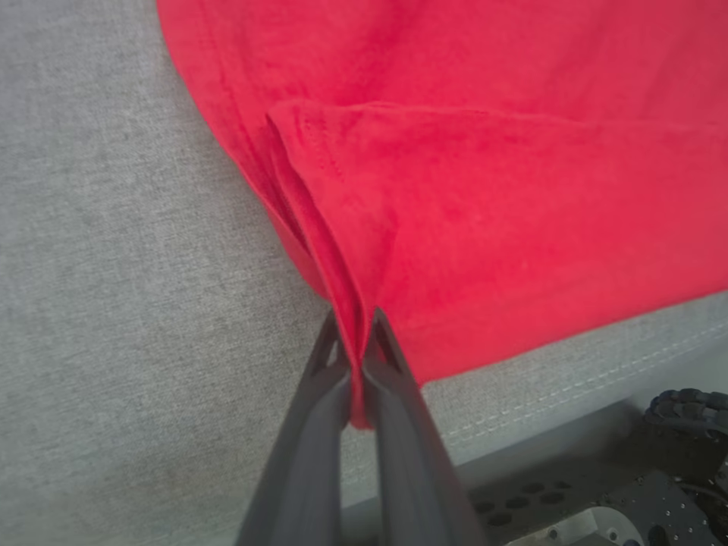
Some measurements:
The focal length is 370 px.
Query: Let me know the depth of point [445, 120]. Give it in centimetres.
Result: 14 cm
Query: Measure the straight-line distance from the garment near [524, 189] to point [648, 332]. Give it in centimetres.
Result: 8 cm
Query: Which lies at a shorter distance from the camera: point [556, 114] or point [145, 401]?
Result: point [145, 401]
Query: I'd like to know the distance between point [74, 189] and point [145, 401]. Give it in centimetres.
Result: 7 cm
Query: What is the direct line distance between point [556, 114] and point [36, 25] in centimetres?
Result: 20 cm
Query: what is distance of point [703, 185] to the camera
Give it in centimetres.
Result: 15 cm
Query: How far does the camera sit from the garment near [524, 189] in centimetres?
Result: 14 cm
Query: Which has the lower depth value, point [648, 332] or point [74, 189]?
Result: point [74, 189]
